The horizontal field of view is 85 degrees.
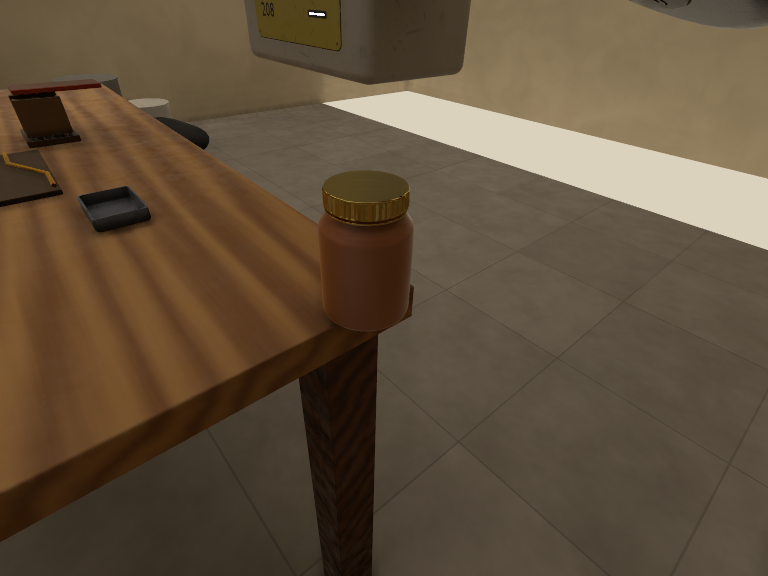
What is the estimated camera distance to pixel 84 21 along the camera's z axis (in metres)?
2.934

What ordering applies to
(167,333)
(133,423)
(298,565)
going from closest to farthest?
(133,423)
(167,333)
(298,565)

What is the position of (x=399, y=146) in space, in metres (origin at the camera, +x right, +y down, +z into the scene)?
(0.121, -1.105, 3.260)

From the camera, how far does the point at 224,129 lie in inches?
138.13

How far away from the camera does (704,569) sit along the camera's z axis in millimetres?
889

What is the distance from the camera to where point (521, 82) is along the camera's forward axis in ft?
13.061

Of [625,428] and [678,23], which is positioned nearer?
[625,428]

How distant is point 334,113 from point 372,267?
413.5cm

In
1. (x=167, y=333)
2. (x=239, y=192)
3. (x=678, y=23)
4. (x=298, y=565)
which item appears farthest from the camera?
(x=678, y=23)

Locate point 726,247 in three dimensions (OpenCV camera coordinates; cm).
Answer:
(169.2, -20.0, 206.4)

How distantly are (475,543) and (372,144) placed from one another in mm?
2921

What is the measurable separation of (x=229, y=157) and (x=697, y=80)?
338.2 cm

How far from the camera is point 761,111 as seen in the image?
2799 mm

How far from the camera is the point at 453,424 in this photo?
1.170 metres

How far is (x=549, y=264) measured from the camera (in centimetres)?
188.5

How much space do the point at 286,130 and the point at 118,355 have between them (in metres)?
3.544

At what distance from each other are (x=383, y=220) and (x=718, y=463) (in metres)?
1.281

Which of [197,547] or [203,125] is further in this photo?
[203,125]

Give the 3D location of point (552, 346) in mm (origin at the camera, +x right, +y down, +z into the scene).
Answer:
(582, 202, 1443)

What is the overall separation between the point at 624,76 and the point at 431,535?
3741mm

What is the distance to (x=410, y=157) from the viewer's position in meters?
3.051

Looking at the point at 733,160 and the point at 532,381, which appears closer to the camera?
the point at 532,381

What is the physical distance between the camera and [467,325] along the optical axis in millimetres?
1522
